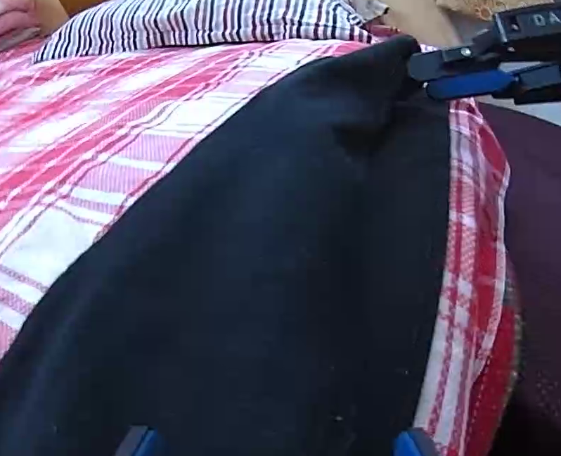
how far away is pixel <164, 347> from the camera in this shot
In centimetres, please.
Somewhere near 13.9 cm.
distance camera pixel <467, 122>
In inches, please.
Pixel <467, 122> sits about 11.9 in away.
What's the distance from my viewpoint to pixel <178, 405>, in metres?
Pixel <178, 405> sits about 0.123 m away.
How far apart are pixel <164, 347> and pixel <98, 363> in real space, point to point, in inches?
About 1.0 in, straight-line.
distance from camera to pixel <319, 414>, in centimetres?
About 12.2 cm.
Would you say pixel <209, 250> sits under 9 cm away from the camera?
no
